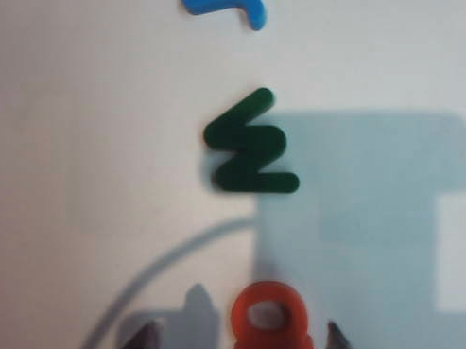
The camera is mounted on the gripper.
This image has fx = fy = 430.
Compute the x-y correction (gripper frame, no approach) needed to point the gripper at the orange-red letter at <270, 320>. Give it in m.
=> right 0.005 m and down 0.024 m
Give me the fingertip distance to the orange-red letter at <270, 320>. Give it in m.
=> 0.034 m
